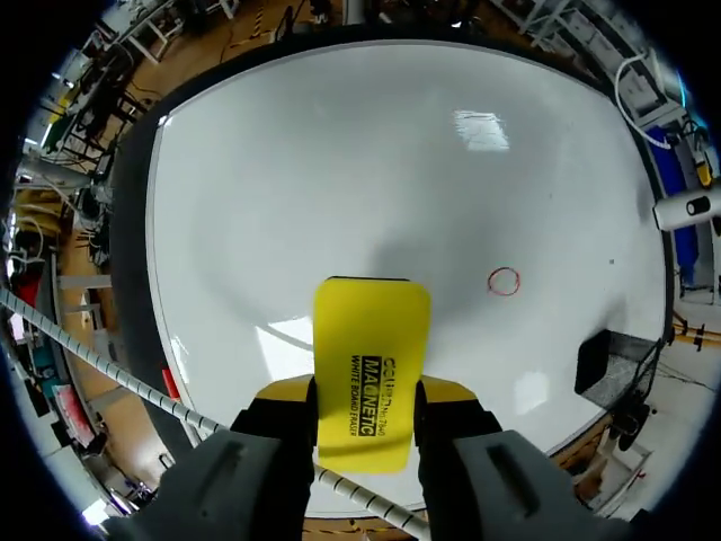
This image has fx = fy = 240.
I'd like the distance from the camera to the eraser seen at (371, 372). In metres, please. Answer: 0.087
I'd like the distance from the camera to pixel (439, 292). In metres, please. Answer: 0.186
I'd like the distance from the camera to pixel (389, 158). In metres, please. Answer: 0.186
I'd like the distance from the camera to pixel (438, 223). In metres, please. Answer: 0.186
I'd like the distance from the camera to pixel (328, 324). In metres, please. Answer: 0.087
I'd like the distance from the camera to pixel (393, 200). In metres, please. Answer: 0.186
